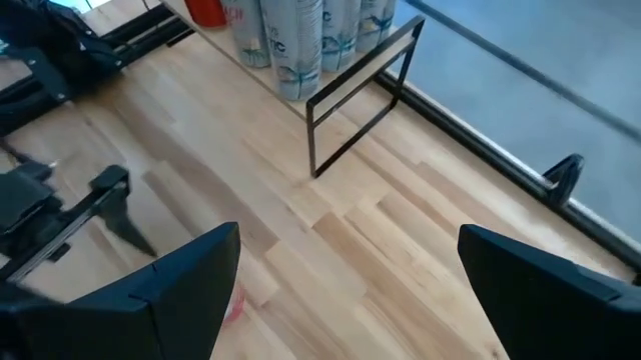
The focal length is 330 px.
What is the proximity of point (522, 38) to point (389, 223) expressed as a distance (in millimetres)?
1966

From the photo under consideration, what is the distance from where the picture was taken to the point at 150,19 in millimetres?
634

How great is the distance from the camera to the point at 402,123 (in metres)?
0.559

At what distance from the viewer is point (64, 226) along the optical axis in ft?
0.989

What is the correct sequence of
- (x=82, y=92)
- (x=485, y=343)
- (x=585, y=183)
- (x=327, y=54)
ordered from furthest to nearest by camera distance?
(x=585, y=183) → (x=82, y=92) → (x=485, y=343) → (x=327, y=54)

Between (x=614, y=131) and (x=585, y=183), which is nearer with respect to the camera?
(x=585, y=183)

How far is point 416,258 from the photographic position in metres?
0.461

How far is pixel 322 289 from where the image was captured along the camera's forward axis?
1.445 ft

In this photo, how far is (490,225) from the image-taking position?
1.583 ft

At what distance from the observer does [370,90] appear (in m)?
0.589

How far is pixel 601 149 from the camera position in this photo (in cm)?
155.3

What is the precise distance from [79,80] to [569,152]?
1877 millimetres

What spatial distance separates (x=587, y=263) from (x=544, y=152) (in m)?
1.300

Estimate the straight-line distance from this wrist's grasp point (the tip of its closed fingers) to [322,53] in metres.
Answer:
0.311

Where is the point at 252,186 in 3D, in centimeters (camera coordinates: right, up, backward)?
(-11.5, -1.0, -50.4)

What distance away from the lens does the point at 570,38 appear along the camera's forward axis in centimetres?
188.3

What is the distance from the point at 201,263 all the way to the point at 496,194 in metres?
0.518

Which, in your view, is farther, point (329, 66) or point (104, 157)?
point (104, 157)

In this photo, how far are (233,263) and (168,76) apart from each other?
602 millimetres

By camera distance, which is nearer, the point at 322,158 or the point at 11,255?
the point at 11,255

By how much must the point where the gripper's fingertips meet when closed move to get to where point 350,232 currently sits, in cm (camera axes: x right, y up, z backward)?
(2.3, -5.8, -36.6)

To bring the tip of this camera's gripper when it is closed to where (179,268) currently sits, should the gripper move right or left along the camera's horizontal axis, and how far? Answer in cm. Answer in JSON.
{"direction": "left", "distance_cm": 4.3}

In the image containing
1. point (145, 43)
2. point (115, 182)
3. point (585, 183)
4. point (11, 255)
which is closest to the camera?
point (11, 255)

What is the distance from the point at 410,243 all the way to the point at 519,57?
1.830 m

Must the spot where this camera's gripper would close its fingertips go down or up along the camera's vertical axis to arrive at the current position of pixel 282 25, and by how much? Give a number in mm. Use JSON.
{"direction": "up", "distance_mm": 160}

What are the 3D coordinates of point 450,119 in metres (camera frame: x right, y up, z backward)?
(0.208, 0.103, -0.546)

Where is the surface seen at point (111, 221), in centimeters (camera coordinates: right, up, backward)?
(-22.0, -4.2, -32.9)
